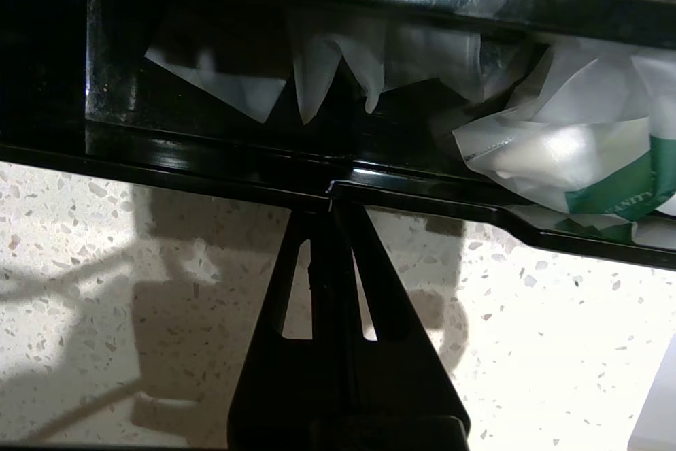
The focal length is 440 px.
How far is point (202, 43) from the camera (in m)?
0.132
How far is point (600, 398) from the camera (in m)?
0.171
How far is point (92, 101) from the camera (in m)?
0.144
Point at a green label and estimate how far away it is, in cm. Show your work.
Location: (635, 190)
Opposite edges: (632, 162), (660, 204)
Apparent size = sqrt((660 - 632)**2 + (204 - 162)**2) = 50 px
Actual size ~ 1.2 cm
Depth = focal length * actual size / apparent size = 440 * 1.2 / 50 = 10.6 cm
